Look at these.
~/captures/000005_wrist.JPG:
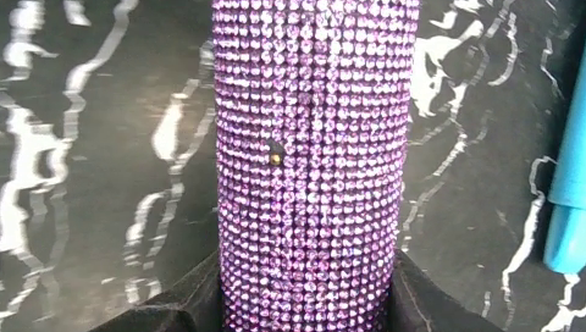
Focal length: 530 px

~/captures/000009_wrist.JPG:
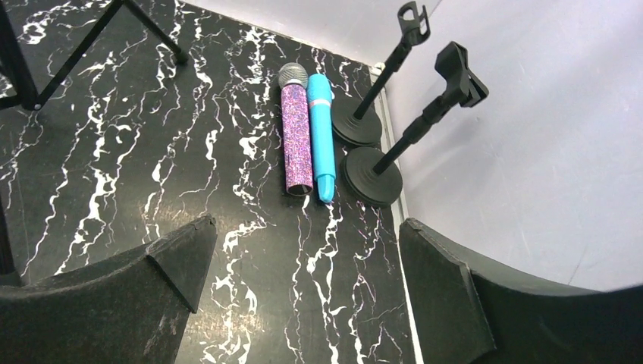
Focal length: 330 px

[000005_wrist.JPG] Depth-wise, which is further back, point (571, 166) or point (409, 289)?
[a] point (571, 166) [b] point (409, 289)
a
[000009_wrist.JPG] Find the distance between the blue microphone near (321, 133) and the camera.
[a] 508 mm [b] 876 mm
a
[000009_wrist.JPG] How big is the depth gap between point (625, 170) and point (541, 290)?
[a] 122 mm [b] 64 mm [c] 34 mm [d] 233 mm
d
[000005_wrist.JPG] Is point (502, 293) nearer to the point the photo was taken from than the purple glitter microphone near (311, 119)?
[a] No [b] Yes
a
